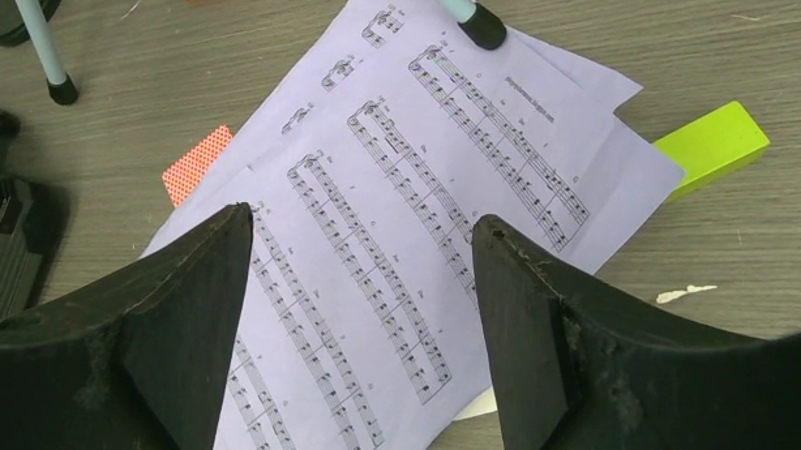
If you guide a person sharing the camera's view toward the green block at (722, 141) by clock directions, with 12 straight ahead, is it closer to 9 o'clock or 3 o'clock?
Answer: 3 o'clock
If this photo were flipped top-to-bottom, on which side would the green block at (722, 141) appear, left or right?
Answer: right
